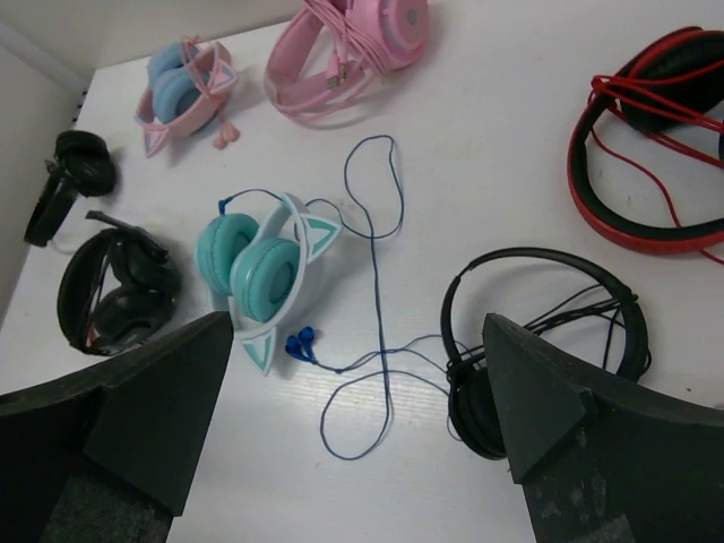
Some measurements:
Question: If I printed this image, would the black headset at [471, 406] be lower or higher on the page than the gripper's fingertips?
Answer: Lower

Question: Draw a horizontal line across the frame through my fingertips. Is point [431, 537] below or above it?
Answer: Below

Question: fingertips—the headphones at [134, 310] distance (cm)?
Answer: 42.4

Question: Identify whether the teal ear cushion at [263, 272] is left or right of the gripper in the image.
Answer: left

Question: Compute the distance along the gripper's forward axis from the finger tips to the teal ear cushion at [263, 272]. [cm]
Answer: 19.0

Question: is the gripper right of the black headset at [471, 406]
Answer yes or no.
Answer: No

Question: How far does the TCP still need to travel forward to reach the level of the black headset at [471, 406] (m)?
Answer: 0.053

